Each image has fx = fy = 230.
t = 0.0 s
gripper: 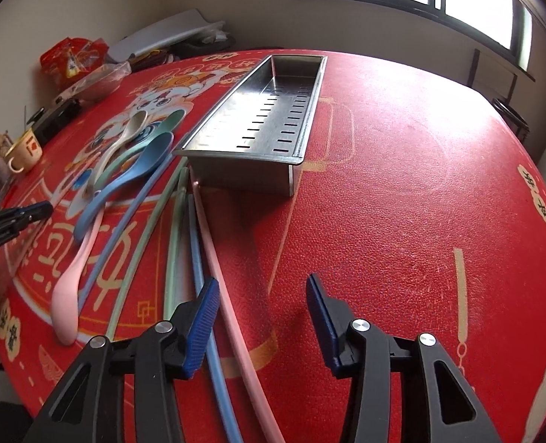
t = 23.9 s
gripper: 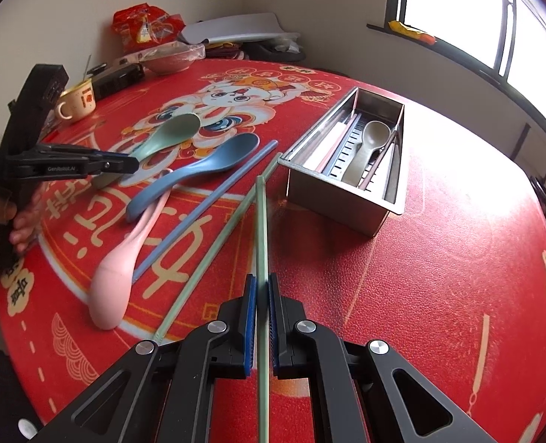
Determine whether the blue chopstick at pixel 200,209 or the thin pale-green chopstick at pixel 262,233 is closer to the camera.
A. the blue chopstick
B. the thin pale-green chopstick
B. the thin pale-green chopstick

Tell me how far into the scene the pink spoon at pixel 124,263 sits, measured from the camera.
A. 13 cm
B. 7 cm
A. 13 cm

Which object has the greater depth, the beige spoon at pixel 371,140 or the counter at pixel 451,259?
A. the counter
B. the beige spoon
B. the beige spoon

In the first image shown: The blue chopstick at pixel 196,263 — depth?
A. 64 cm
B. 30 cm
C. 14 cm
C. 14 cm

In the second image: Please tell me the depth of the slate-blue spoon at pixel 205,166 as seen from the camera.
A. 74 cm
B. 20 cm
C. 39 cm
B. 20 cm

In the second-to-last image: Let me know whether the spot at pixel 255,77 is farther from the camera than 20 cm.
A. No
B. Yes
B. Yes

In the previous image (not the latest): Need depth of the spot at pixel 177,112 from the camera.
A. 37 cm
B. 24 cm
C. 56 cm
B. 24 cm

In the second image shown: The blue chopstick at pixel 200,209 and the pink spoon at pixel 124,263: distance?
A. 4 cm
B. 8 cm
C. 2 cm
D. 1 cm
B. 8 cm

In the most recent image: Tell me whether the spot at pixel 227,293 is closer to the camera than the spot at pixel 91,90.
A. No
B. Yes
B. Yes

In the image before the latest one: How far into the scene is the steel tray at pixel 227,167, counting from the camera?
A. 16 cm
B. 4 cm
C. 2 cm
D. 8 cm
A. 16 cm

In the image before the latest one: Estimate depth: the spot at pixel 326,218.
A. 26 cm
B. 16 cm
B. 16 cm

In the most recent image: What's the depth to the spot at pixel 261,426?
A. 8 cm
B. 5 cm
A. 8 cm

